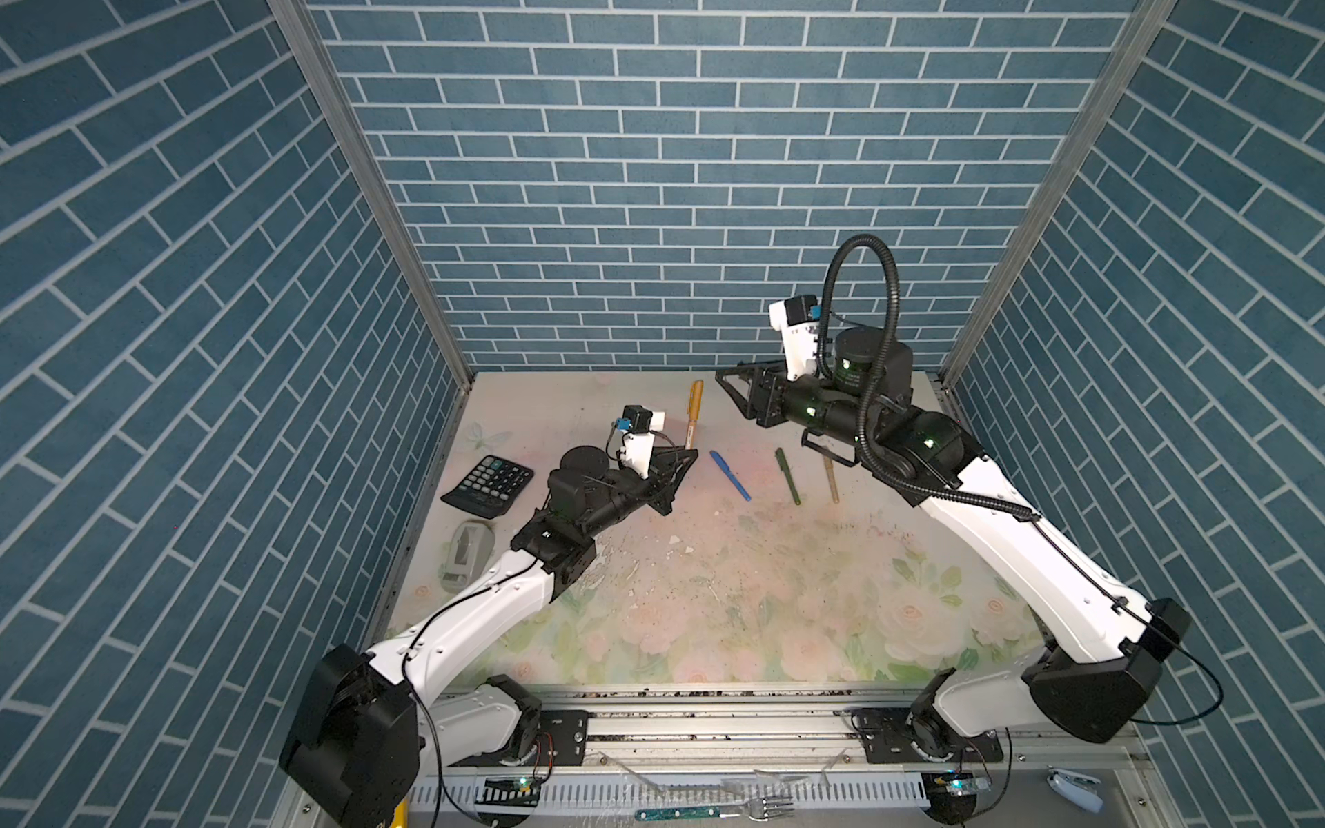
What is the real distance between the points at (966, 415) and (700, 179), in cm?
83.6
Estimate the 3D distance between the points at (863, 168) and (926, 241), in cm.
21.6
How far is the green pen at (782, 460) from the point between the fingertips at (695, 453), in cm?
37.8
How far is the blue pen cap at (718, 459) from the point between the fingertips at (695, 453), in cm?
33.7
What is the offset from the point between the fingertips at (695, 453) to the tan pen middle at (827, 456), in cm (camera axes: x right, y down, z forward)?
14.1, -0.9, -19.7
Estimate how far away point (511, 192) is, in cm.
92.1
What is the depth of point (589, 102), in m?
0.808
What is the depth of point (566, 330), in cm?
117.0
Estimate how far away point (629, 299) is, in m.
1.101
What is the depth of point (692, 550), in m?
0.951
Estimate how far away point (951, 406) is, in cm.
124.8
